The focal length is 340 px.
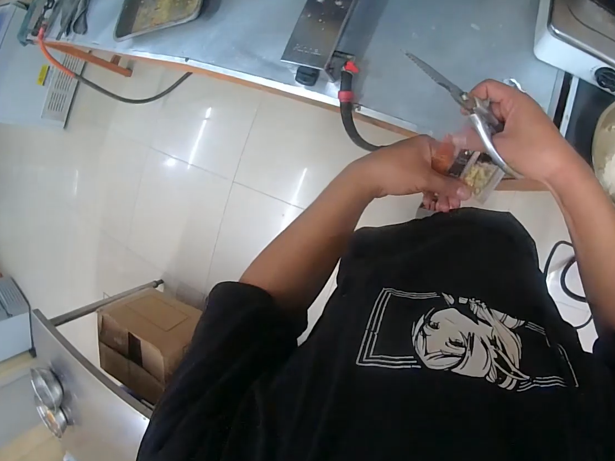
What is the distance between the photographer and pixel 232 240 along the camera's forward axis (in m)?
1.601

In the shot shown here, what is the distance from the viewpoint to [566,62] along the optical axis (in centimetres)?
40.2

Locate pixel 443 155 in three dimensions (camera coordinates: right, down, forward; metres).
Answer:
(0.158, -0.088, 0.371)

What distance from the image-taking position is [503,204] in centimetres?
118.6

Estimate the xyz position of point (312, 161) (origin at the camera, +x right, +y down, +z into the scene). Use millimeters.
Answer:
(17, -291, 1432)

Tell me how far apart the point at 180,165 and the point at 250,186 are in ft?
1.396

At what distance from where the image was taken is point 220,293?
37.4 centimetres

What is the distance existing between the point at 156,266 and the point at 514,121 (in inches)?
72.30

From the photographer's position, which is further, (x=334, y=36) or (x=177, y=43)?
(x=177, y=43)

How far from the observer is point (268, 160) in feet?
4.874

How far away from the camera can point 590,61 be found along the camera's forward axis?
369mm

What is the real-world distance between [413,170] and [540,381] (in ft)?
0.869

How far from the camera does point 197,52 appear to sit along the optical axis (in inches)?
25.19

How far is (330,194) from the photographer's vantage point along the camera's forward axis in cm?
38.7

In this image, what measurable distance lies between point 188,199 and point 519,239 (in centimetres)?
151.2

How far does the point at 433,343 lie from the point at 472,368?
33 millimetres

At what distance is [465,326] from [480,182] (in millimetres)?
200

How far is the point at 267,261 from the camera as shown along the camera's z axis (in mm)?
386

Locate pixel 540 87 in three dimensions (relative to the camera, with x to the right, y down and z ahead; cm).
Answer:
(39.6, -25.1, 45.3)
